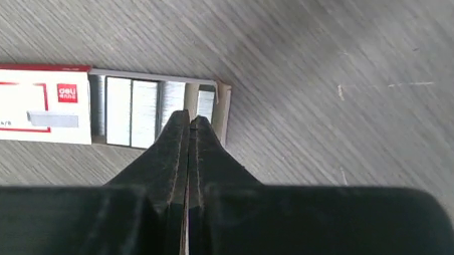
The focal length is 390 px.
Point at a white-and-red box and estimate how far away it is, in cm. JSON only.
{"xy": [4, 101], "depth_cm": 19.4}
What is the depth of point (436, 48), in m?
0.182
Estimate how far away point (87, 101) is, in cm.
19.3
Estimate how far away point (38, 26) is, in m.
0.196
